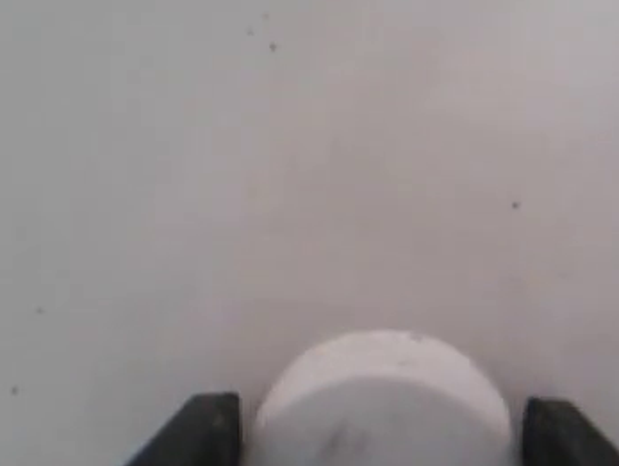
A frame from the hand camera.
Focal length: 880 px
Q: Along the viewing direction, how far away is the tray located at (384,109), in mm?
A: ~125 mm
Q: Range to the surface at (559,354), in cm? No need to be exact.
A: ~13 cm
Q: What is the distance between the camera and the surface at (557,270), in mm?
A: ~124 mm
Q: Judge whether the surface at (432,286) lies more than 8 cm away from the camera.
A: yes
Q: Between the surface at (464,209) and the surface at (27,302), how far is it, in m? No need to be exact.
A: ~0.07 m
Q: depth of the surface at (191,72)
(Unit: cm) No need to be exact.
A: ~13 cm
